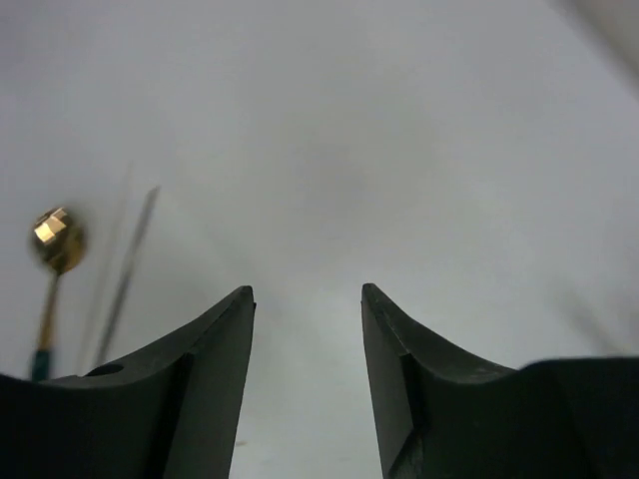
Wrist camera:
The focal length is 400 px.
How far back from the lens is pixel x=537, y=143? Around 39.0 cm.
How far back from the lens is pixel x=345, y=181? Around 35.4 cm.
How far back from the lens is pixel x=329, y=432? Around 30.9 cm.
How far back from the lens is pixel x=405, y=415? Around 7.2 cm.
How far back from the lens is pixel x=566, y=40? Around 41.1 cm.
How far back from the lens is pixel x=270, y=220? Around 33.8 cm.
